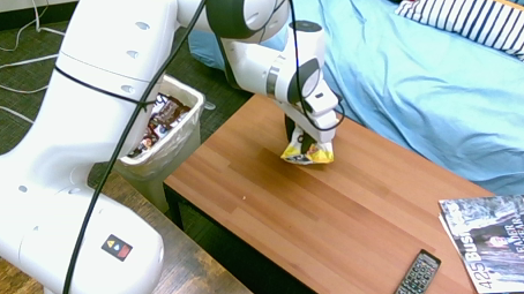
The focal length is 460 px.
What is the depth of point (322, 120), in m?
0.965
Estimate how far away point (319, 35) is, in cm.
90.3
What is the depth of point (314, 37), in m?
0.896
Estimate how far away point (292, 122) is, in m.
1.108
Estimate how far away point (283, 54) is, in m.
0.883
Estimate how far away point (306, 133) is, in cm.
105.5
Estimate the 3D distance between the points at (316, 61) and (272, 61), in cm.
8.8
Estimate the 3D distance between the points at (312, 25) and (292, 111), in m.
0.233
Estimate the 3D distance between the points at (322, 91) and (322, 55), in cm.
8.2
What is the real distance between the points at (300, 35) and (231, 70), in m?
0.153
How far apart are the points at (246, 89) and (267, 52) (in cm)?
8.6
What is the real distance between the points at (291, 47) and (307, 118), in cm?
19.7
